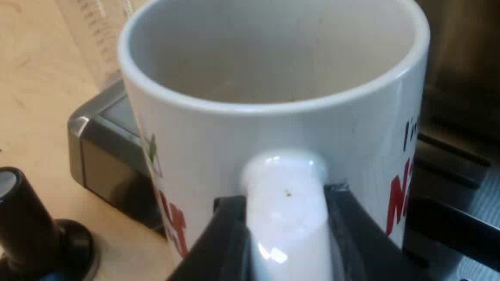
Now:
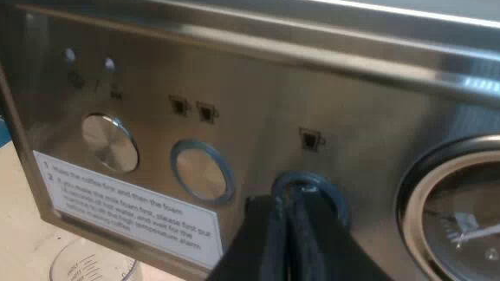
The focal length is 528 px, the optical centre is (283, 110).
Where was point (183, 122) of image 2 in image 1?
out of view
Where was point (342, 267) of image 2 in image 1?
on the gripper
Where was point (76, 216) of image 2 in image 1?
out of view
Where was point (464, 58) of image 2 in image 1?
out of view
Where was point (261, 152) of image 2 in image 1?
out of view
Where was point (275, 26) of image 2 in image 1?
out of view
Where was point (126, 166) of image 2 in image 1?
out of view
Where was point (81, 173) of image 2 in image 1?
out of view
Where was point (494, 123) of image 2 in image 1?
out of view
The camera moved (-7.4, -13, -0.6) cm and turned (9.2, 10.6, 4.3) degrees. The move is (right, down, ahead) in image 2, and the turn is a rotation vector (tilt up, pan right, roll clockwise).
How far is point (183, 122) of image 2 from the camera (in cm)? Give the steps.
Match in image 1: out of view, so can't triangulate
Depth by eye ≈ 13.1 cm
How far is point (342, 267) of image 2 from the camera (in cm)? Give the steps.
Match in image 1: it moves with the camera, so can't triangulate
Depth by eye ≈ 8.2 cm
